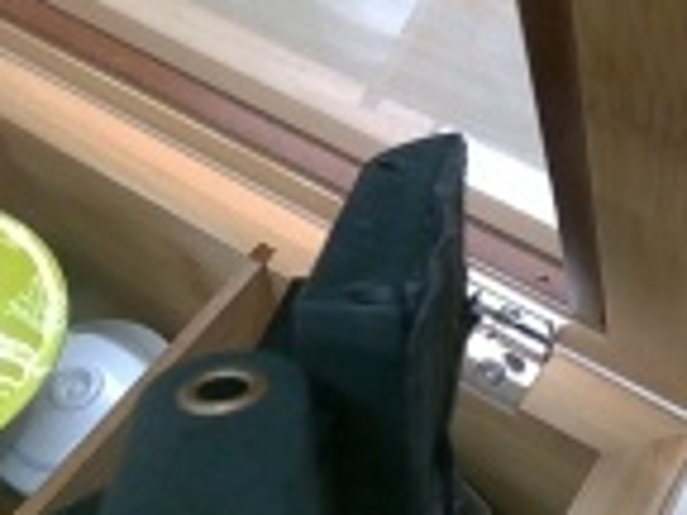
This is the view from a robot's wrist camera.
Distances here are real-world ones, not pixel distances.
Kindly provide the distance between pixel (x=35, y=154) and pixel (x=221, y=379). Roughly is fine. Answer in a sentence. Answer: A straight line from pixel (x=35, y=154) to pixel (x=221, y=379) would be 154 millimetres long.
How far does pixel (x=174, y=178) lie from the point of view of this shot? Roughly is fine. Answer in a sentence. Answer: Measured from the camera, pixel (x=174, y=178) is 199 millimetres away.
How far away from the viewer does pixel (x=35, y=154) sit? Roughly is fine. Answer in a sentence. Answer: Along the camera's viewing axis, pixel (x=35, y=154) is 213 millimetres out.
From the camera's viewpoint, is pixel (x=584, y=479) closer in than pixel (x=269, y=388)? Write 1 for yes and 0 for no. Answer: 0
